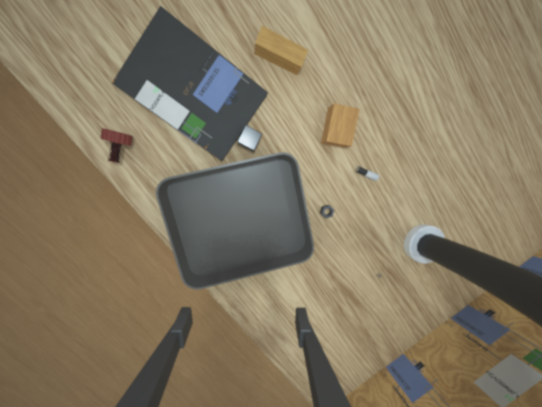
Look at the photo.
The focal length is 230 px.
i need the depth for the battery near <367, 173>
about 48.9 centimeters
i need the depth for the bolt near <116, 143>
about 40.0 centimeters
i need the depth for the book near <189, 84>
about 41.9 centimeters
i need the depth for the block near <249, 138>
about 42.7 centimeters
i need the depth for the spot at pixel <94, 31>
about 40.1 centimeters
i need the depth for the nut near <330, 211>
about 49.8 centimeters
